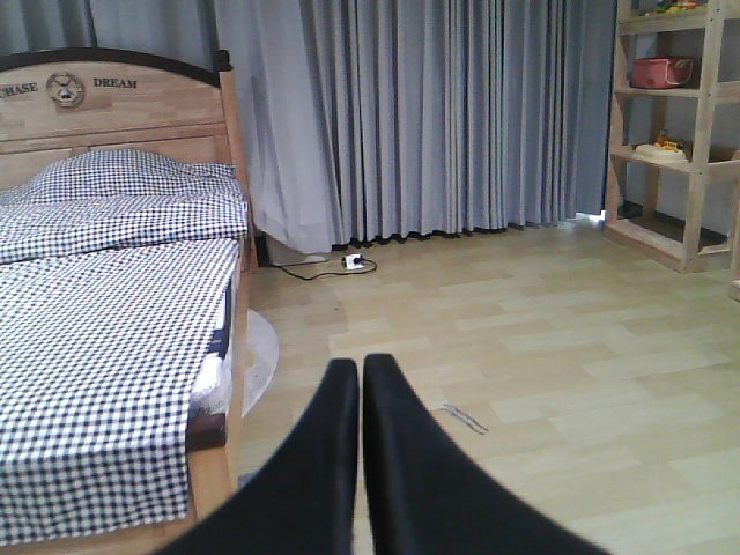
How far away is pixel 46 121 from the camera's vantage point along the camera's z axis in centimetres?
268.9

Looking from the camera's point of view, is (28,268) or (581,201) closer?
(28,268)

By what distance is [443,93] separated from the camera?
3226mm

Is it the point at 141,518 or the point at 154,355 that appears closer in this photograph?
the point at 141,518

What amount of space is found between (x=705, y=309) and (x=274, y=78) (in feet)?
7.281

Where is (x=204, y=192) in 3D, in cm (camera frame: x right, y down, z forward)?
(-64.0, -24.7, 237.2)

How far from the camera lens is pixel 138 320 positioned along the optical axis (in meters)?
1.372

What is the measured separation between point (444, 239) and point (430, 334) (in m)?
1.250

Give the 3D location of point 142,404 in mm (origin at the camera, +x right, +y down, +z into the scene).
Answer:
(-390, 274, 1040)

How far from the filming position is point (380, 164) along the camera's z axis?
10.725 ft

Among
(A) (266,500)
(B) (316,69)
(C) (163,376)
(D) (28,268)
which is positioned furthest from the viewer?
(B) (316,69)

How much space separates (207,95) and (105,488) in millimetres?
2169

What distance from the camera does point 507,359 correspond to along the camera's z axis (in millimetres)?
2072

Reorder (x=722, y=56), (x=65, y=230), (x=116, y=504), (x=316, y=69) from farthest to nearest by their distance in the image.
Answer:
1. (x=316, y=69)
2. (x=722, y=56)
3. (x=65, y=230)
4. (x=116, y=504)

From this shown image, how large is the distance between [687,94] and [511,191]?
42.09 inches

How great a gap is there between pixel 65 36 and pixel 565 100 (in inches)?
105.17

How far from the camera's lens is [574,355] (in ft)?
6.799

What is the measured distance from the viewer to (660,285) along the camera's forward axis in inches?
103.46

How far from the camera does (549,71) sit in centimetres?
328.8

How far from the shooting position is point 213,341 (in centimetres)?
127.1

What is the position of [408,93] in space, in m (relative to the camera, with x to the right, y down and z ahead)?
(0.276, -0.887, 3.200)

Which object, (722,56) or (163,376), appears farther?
(722,56)

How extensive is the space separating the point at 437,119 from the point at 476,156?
0.325m
